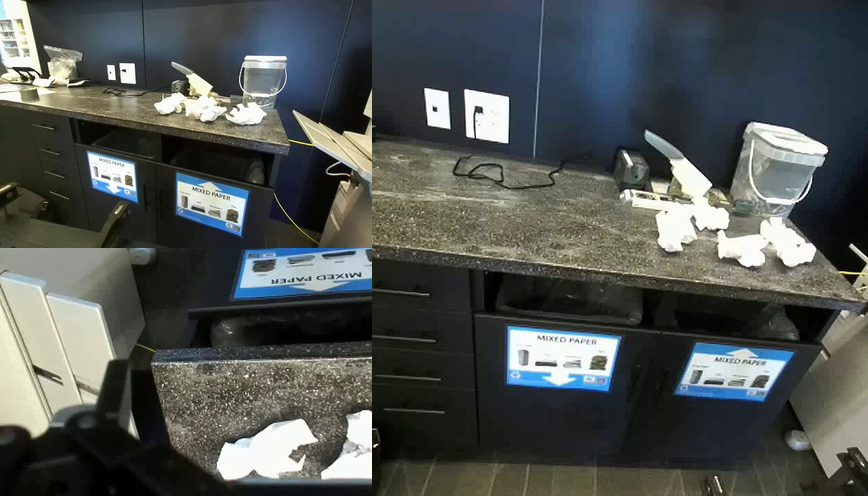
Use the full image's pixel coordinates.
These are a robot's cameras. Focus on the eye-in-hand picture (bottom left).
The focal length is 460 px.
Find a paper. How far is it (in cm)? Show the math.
Pixel: (266, 450)
Opposite edges: (216, 469), (315, 437)
Size in the image = sqrt((315 - 216)^2 + (469 - 437)^2) = 104 px
True size: about 15.6 cm
Depth = focal length * true size / size in the image = 460 * 15.6 / 104 = 69.0 cm
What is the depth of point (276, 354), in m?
0.595
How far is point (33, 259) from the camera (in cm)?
98.5
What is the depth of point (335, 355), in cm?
56.6
